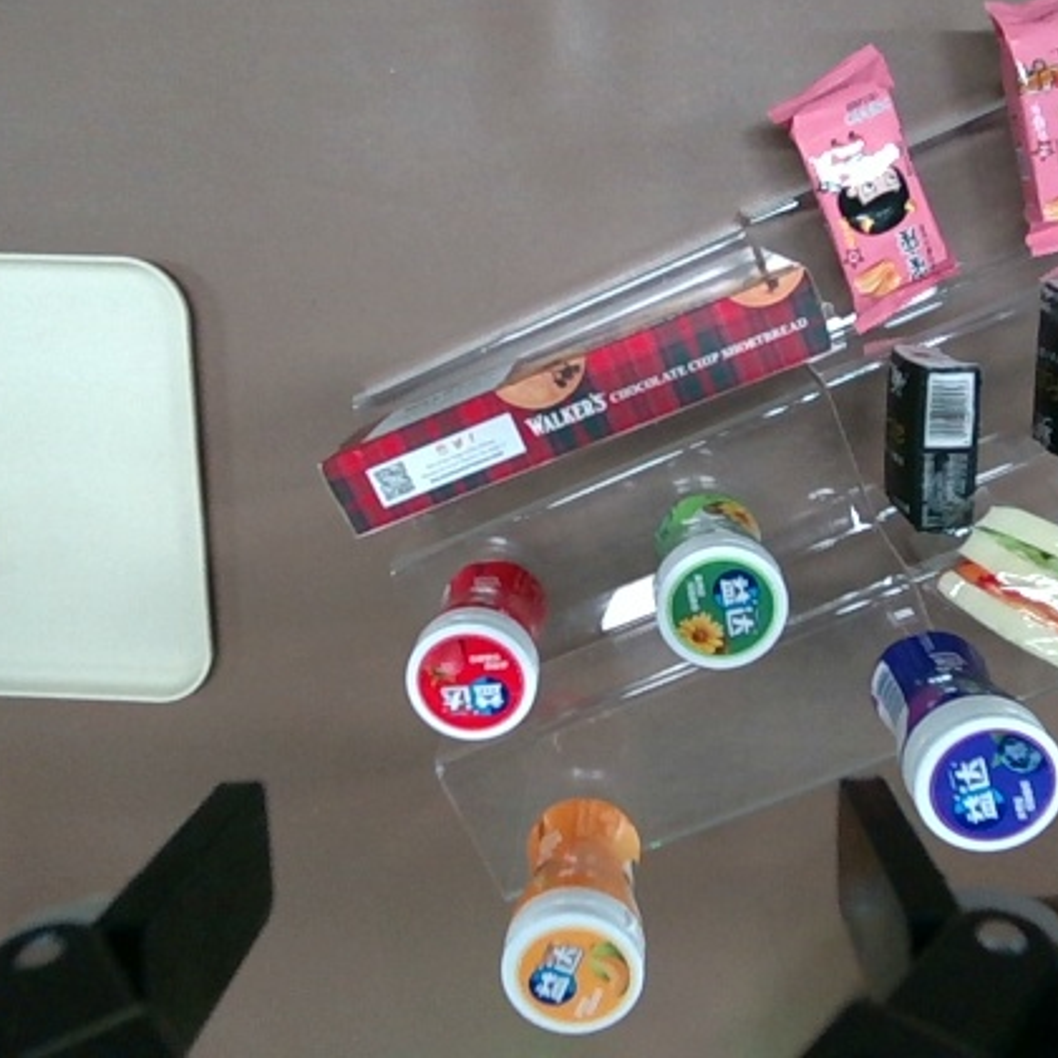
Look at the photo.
For my lab report, what is the width of the small black packet at (x=933, y=391)? Tell me briefly.
The breadth of the small black packet at (x=933, y=391) is about 0.037 meters.
Please tell me how long the small black packet at (x=933, y=391) is. Tell me briefly.
The span of the small black packet at (x=933, y=391) along its longest direction is 0.076 meters.
Depth of the small black packet at (x=933, y=391) from the viewer? Tell me briefly.
The small black packet at (x=933, y=391) lies at roughly 0.403 meters from the camera.
